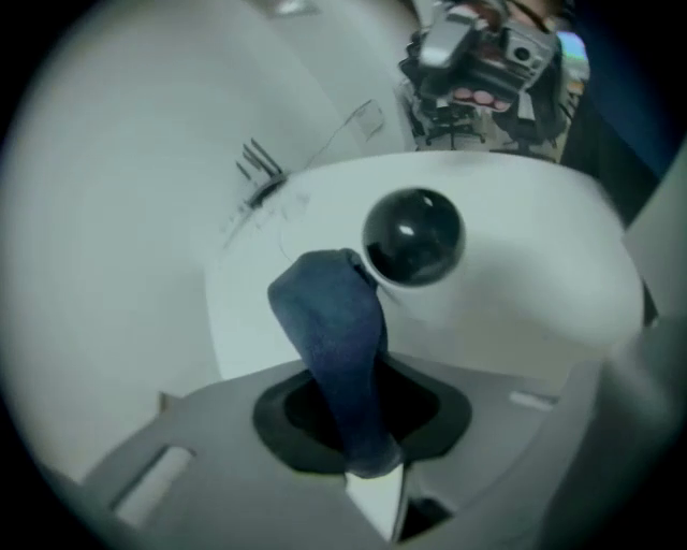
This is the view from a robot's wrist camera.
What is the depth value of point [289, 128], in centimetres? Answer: Depth: 66 centimetres.
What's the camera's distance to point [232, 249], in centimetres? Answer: Roughly 49 centimetres.
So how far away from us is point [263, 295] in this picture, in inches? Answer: Point [263, 295] sits about 11 inches away.
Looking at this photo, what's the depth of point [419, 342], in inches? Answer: I'd say 6 inches.
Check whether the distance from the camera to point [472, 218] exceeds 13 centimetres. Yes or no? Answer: Yes
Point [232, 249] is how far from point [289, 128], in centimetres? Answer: That's roughly 71 centimetres.
